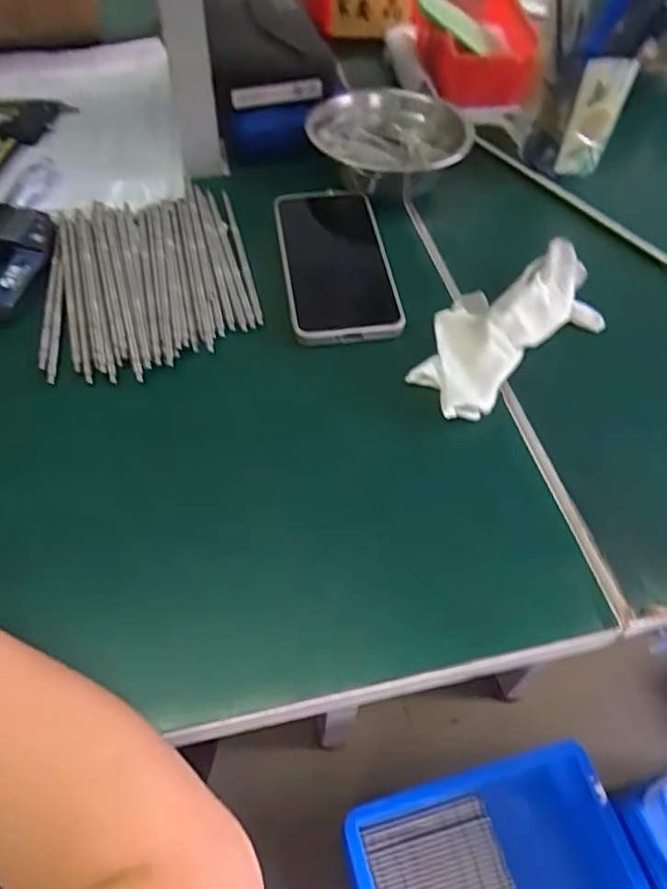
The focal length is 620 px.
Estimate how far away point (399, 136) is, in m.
0.498
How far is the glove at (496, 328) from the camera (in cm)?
42.1
